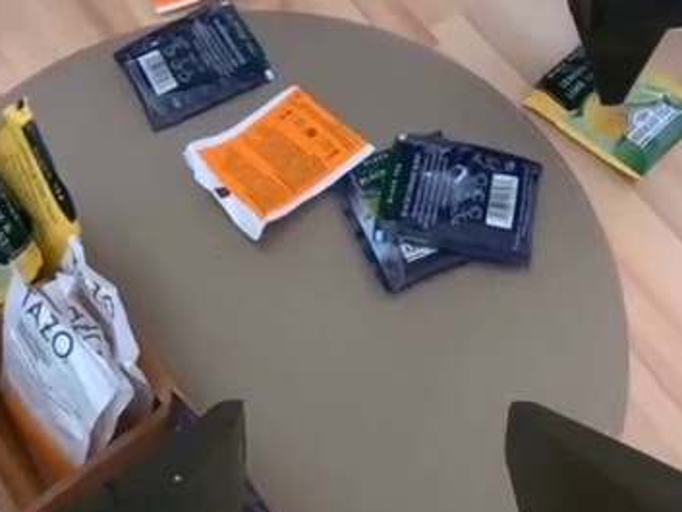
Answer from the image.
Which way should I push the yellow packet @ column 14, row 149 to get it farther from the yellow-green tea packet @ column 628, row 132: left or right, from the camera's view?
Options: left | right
left
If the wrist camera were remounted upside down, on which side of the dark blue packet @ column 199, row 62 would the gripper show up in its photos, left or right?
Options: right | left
left
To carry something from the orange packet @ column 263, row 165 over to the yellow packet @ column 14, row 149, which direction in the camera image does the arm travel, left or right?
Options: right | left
left
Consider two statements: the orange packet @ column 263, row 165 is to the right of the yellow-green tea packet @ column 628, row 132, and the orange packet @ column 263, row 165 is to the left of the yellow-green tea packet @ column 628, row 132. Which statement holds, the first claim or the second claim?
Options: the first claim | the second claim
the second claim
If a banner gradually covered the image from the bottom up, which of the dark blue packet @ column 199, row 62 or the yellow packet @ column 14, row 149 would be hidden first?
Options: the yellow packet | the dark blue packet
the yellow packet
